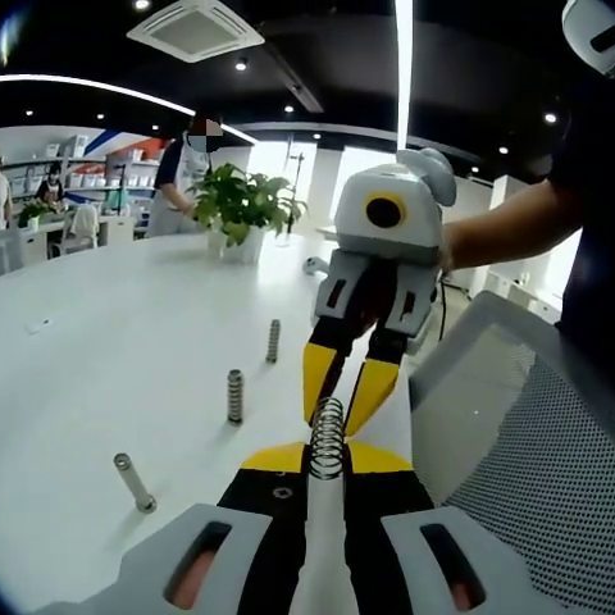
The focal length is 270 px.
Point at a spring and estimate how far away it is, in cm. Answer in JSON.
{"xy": [327, 440], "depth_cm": 11.6}
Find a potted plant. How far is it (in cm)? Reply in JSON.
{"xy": [241, 206], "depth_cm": 75.4}
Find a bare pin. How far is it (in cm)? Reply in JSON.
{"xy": [130, 481], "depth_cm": 11.1}
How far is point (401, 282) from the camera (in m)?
0.188
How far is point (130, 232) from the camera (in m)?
2.389
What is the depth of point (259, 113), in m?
4.114
